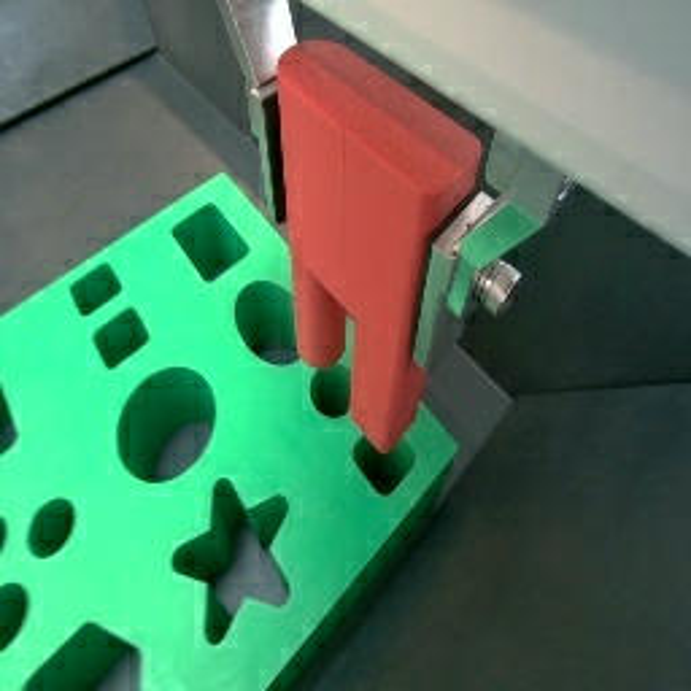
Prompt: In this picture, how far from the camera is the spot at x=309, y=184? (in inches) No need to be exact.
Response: 5 inches

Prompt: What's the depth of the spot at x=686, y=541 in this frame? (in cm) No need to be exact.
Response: 15 centimeters

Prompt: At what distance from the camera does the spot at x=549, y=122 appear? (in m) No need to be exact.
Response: 0.07 meters

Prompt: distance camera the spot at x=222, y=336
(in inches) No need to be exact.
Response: 10 inches

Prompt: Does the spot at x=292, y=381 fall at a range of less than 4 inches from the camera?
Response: no

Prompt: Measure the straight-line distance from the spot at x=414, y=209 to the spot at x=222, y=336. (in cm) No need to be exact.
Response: 17 centimeters

